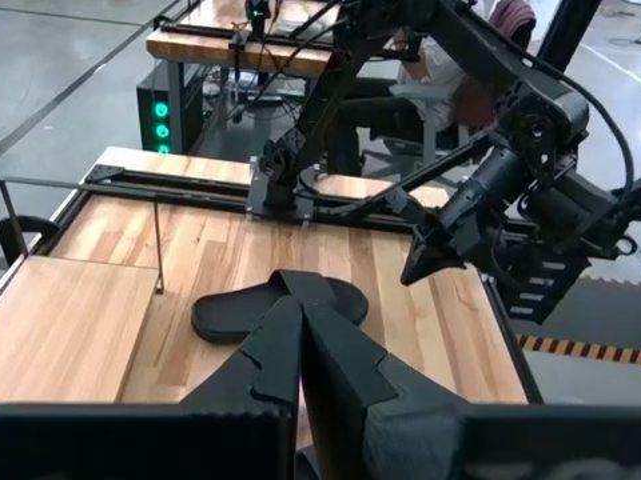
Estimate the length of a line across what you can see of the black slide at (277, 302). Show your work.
True size ≈ 25.8 cm
Opposite edges: (192, 315), (360, 291)
Size in the image = √((360 − 192)² + (315 − 291)²) = 170 px
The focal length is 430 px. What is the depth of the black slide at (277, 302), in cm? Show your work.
Depth = focal length × true size ÷ size in the image = 430 × 25.8 ÷ 170 = 65.3 cm
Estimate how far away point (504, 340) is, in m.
0.664
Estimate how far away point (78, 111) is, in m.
3.073
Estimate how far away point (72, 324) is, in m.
0.557
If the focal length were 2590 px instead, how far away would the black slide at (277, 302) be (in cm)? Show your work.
Depth = focal length × true size ÷ size in the image = 2590 × 25.8 ÷ 170 = 393.1 cm
